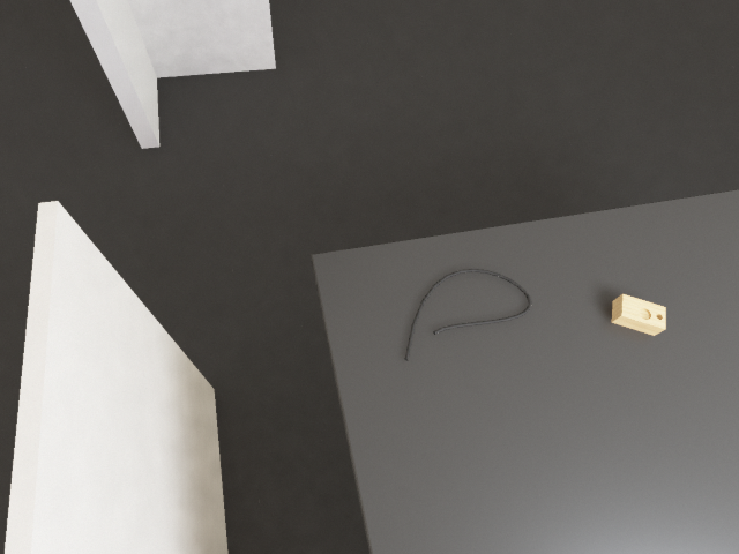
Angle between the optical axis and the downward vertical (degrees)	28°
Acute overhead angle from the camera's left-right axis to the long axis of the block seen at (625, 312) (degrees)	17°
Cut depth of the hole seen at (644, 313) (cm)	0.5 cm
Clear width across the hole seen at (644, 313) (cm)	2.0 cm
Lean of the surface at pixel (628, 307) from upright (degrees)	89°
